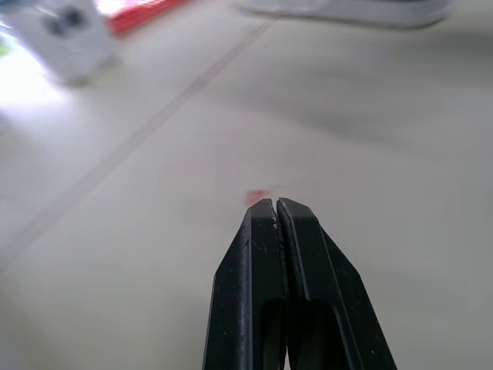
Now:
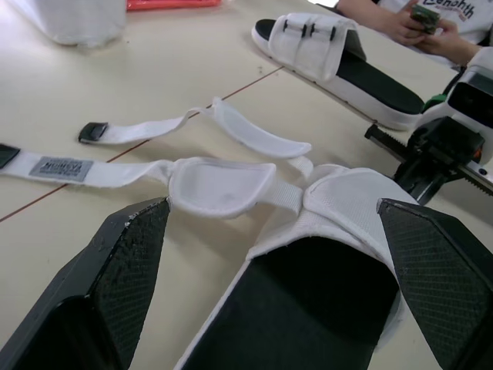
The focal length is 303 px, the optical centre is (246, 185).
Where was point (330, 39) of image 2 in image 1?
out of view
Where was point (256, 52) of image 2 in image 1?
[249, 14]
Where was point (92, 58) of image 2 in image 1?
[96, 86]
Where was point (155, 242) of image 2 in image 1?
on the gripper
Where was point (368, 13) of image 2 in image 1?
out of view
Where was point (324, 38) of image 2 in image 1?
out of view
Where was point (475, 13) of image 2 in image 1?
out of view
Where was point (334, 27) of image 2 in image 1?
out of view
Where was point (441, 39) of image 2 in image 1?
out of view
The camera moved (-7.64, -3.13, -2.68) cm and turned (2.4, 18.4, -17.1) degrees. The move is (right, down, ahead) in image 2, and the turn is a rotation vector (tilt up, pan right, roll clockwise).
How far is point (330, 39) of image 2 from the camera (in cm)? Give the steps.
Same point in image 1: out of view, so can't triangulate
Depth: about 36.5 cm
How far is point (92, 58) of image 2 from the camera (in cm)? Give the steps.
Same point in image 1: (96, 86)
Lens distortion: small
Without the rotation = (96, 86) rotated by (-2.4, -18.4, 17.1) degrees = (-1, 14)
Shift in x = -1 - 92 = -93 px
Pixels from centre = -1 - 246 = -247 px
Depth = (focal length * move right - pixels from centre * move ahead) / shift = (303 * (-7.64) - (-247) * (-2.68)) / (-93) = (-2314.92 - 661.96) / (-93) = -2976.88 / (-93) = 32.0 cm
